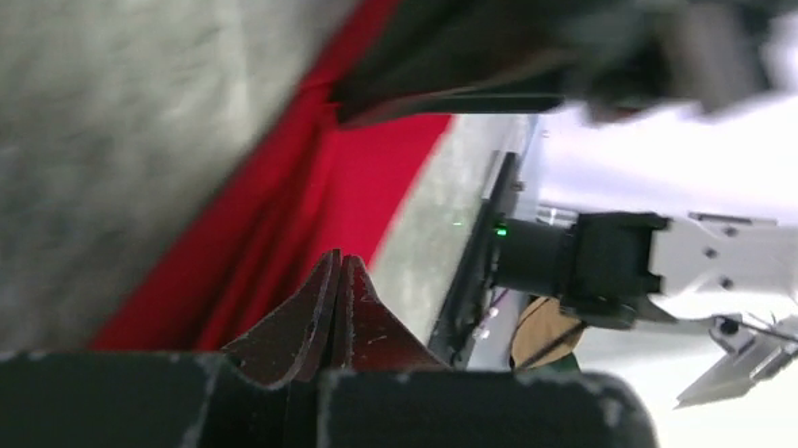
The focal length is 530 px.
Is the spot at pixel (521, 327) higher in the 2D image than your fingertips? No.
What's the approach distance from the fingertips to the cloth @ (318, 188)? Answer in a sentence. Measured along the approach axis, the fingertips are short of the cloth @ (318, 188) by 1.4 in.
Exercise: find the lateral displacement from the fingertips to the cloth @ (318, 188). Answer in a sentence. To line the gripper up with the cloth @ (318, 188), it needs to move 0.4 in left.
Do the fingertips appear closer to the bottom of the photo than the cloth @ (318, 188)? Yes.
